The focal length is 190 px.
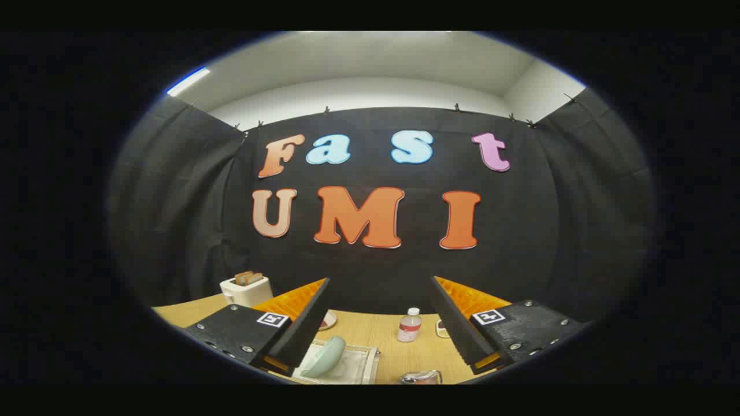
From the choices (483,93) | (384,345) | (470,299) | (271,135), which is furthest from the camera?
(483,93)

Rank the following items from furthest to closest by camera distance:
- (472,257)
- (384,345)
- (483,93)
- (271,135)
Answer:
(483,93)
(271,135)
(472,257)
(384,345)

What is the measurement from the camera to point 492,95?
1.195 m

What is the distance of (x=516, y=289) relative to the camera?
1.903ft

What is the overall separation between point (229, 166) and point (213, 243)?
1.658 ft

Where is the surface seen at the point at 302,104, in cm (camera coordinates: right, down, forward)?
(-58.6, -103.0, 119.4)

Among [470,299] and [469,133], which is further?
[469,133]

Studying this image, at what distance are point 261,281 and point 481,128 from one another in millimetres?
1199

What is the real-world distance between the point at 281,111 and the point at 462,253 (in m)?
1.663

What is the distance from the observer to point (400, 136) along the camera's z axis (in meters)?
0.736

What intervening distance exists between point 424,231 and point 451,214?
128 mm

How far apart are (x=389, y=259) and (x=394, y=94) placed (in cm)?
138.3

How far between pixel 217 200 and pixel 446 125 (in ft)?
4.085

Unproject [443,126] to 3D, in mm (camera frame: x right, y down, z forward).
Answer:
(307, -460, 724)

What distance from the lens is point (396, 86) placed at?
3.979 ft

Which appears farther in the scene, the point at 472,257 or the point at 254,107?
the point at 254,107

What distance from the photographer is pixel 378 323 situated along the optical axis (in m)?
0.602

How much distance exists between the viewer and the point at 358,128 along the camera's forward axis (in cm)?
77.1

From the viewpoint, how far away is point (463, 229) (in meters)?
0.656

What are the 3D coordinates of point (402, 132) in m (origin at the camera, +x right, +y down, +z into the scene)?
(0.118, -0.413, 0.738)

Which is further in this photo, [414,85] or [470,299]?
[414,85]

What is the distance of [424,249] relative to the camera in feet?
2.185

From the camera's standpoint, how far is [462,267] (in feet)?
2.091
